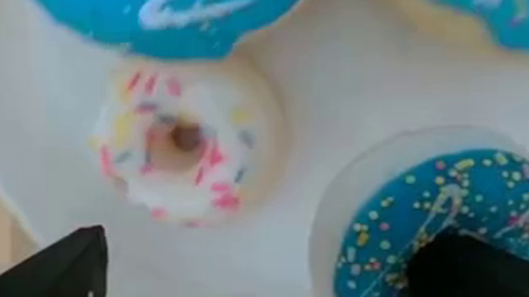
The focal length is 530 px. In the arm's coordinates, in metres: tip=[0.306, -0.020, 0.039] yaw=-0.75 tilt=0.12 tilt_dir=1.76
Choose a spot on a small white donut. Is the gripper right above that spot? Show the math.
Small white donut: at (189, 135)
Going straight down, the gripper lands at: (252, 200)
Error right in the picture ≈ -0.016 m
Error up in the picture ≈ 0.015 m
Picture right, in the arm's axes = (cos(yaw), sin(yaw)) = (cos(-0.75), sin(-0.75)) = (0.732, -0.682)
Picture up, in the arm's axes = (-sin(yaw), cos(yaw)) = (0.682, 0.732)
Move = error right · picture right + error up · picture up = -0.016 · (0.732, -0.682) + 0.015 · (0.682, 0.732) = (-0.001, 0.022) m
Target = tip + move = (0.306, -0.020) + (-0.001, 0.022) = (0.305, 0.002) m
Distance to move = √((-0.001)² + 0.022²) = 0.022 m
Lined up (within 0.02 m)? 0.022 ≥ 0.02, so no
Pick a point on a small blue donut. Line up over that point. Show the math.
Small blue donut: at (482, 192)
Going straight down, the gripper lands at: (252, 200)
Error right in the picture ≈ 0.039 m
Error up in the picture ≈ 0.016 m
Picture right, in the arm's axes = (cos(yaw), sin(yaw)) = (cos(-0.75), sin(-0.75)) = (0.732, -0.682)
Picture up, in the arm's axes = (-sin(yaw), cos(yaw)) = (0.682, 0.732)
Move = error right · picture right + error up · picture up = 0.039 · (0.732, -0.682) + 0.016 · (0.682, 0.732) = (0.039, -0.015) m
Target = tip + move = (0.306, -0.020) + (0.039, -0.015) = (0.345, -0.035) m
Distance to move = √(0.039² + (-0.015)²) = 0.042 m
Lined up already (within 0.02 m)? 0.042 ≥ 0.02, so no
